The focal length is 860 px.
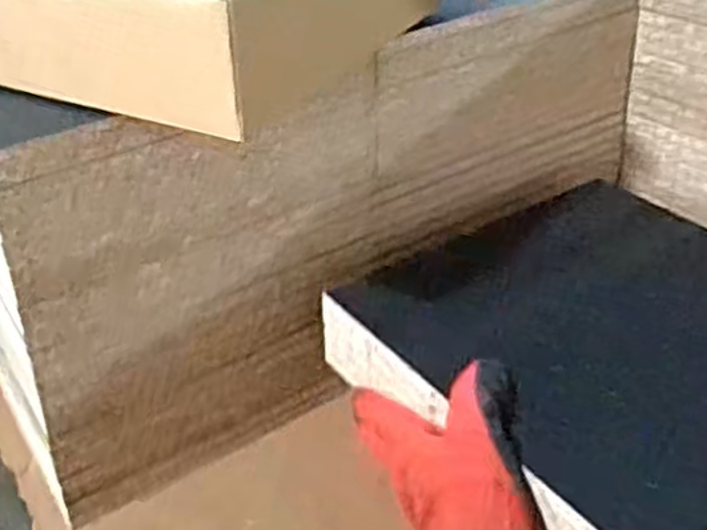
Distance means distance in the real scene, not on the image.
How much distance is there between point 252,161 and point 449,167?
0.670ft

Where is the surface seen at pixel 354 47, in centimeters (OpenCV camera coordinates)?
(0.1, -14.9, 57.9)

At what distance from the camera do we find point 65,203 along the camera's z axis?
1.677 feet

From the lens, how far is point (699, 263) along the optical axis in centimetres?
66.2

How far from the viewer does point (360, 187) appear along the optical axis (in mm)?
664

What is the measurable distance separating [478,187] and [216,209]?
27.0 centimetres

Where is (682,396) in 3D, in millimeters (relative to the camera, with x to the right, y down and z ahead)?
(229, 89, 658)

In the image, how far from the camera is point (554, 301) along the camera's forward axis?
2.272ft

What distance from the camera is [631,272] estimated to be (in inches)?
26.75

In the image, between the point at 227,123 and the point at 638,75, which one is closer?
the point at 227,123

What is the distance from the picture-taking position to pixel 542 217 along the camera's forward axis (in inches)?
27.59

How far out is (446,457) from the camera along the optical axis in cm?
49.7

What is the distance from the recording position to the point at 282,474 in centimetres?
67.8

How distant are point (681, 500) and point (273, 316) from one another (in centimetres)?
30.7

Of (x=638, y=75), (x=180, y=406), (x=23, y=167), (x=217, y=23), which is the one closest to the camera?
(x=217, y=23)

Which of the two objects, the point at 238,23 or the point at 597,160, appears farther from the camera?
the point at 597,160

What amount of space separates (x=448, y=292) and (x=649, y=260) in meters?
0.15

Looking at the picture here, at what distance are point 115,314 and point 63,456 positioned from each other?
0.11 meters

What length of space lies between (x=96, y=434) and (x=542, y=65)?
1.501ft

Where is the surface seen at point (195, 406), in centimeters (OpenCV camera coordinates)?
(-12.2, 10.6, 66.3)

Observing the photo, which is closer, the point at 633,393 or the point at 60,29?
the point at 60,29

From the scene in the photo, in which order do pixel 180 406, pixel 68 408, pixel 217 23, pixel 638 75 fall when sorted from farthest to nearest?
pixel 638 75, pixel 180 406, pixel 68 408, pixel 217 23

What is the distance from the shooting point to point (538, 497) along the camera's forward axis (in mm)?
492
